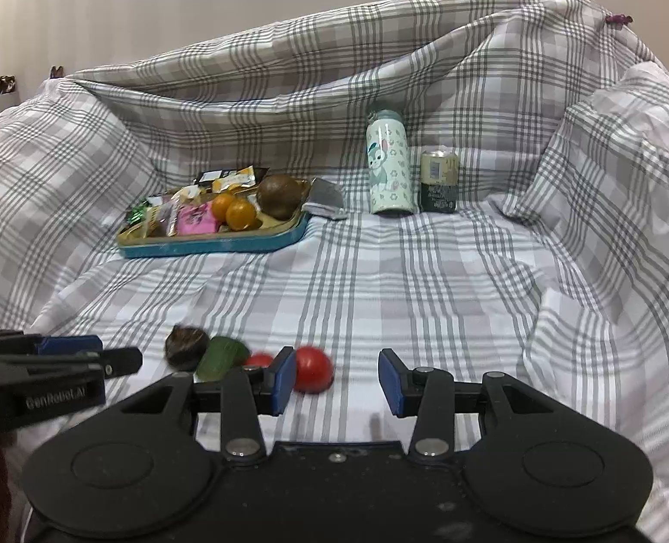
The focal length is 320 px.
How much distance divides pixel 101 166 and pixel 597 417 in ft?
2.472

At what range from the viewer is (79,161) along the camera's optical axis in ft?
1.357

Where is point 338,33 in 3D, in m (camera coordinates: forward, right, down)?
(0.402, 0.005, -0.367)

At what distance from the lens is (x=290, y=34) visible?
0.402 metres

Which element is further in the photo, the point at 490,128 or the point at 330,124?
the point at 330,124

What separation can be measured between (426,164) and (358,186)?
13.1 centimetres

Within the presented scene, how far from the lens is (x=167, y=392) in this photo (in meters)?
0.077

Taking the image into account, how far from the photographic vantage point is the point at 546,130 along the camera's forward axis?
0.376 metres

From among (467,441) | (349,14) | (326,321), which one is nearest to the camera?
(467,441)

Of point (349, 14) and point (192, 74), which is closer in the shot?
point (349, 14)

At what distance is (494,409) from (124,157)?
669 mm

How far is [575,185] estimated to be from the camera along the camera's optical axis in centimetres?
32.0

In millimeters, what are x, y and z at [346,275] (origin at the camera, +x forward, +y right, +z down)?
(352, 13, 5)

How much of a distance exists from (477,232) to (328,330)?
23.7 centimetres

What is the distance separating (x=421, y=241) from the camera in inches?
15.50

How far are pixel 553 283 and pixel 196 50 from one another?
0.624 metres

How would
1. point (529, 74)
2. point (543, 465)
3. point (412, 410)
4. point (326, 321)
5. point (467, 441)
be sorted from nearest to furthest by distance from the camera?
point (543, 465) → point (412, 410) → point (467, 441) → point (326, 321) → point (529, 74)

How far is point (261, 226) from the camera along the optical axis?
39.5cm

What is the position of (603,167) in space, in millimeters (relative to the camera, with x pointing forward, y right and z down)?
(254, 300, -118)

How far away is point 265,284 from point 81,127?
503mm

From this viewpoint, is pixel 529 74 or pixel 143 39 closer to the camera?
pixel 529 74

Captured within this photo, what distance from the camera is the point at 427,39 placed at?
1.323 ft

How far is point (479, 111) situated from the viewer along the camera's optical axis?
41.6cm
